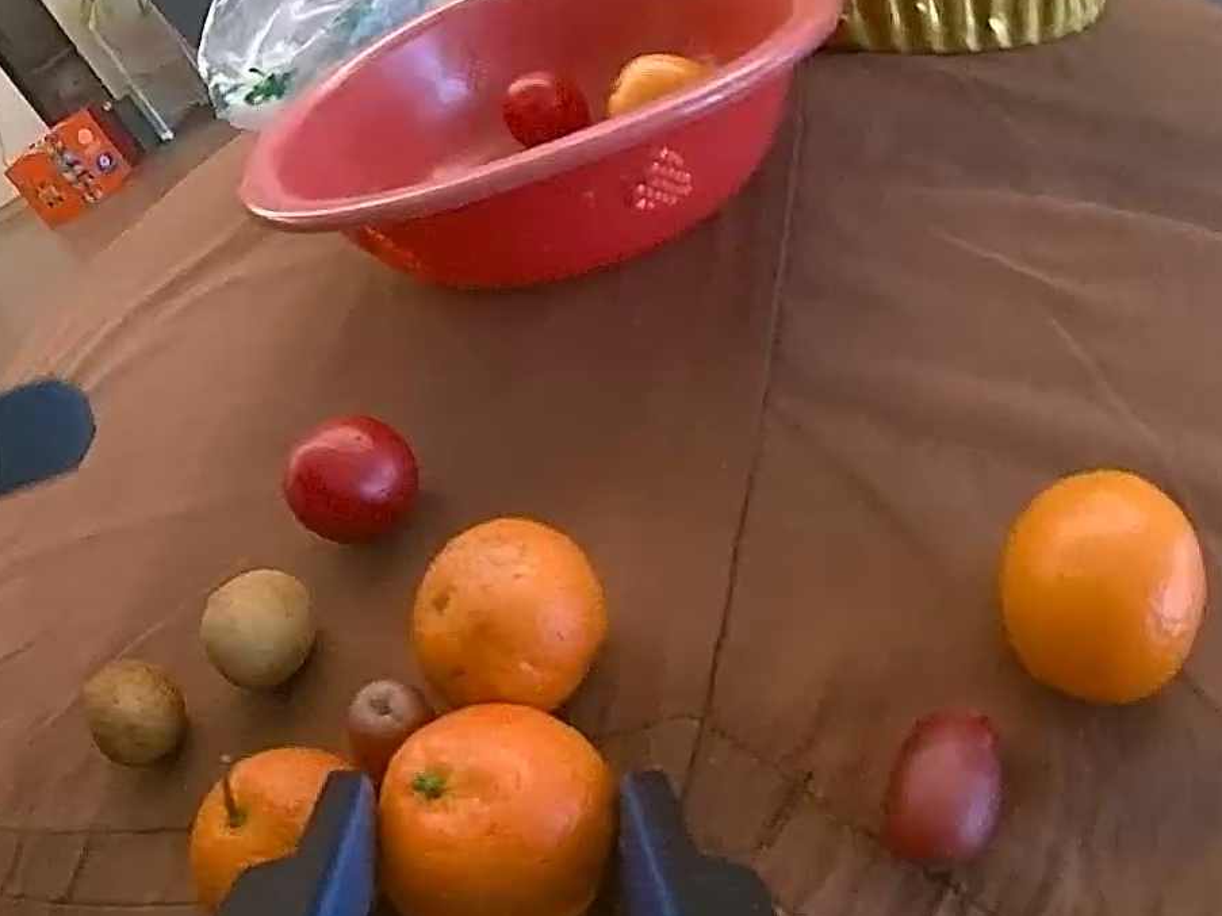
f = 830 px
<question>Would denying that the small orange located at 1102,564 is to the left of the red tomato located at 351,479 be a mistake?</question>
<answer>No</answer>
<question>To move the small orange located at 1102,564 onto the spot of the red tomato located at 351,479 by the shortest path, which way does it go in the image, left or right?</question>
<answer>Left</answer>
<question>If a grayscale depth render shows close things white and distant things black, which would be whiter, the small orange located at 1102,564 or the red tomato located at 351,479?</question>
<answer>The small orange</answer>
<question>Would a student be correct in claiming the camera is closer to the small orange located at 1102,564 than to the red tomato located at 351,479?</question>
<answer>Yes</answer>
